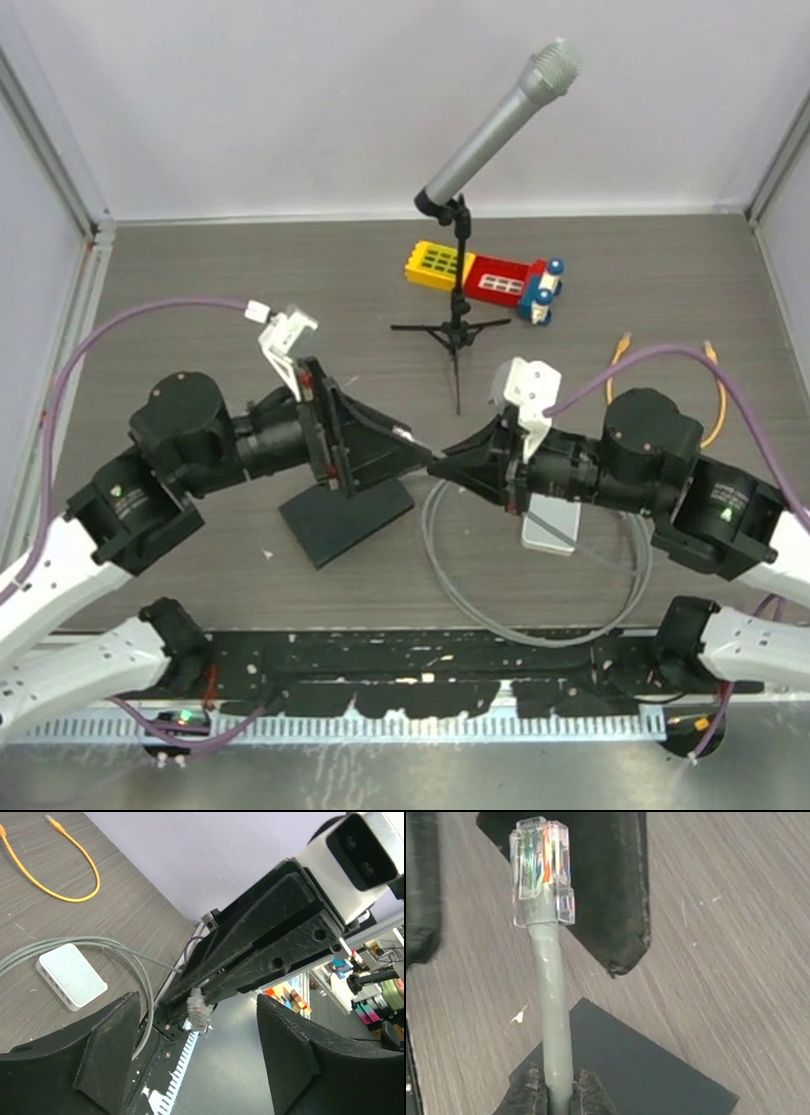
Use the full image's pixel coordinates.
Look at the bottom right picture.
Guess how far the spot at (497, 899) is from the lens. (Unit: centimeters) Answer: 59.3
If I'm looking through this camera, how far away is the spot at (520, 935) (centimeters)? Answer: 56.4
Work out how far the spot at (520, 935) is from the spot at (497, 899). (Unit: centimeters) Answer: 5.7
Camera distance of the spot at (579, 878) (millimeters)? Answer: 157
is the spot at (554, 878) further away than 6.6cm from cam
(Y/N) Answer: Y
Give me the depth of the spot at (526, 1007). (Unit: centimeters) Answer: 51.5
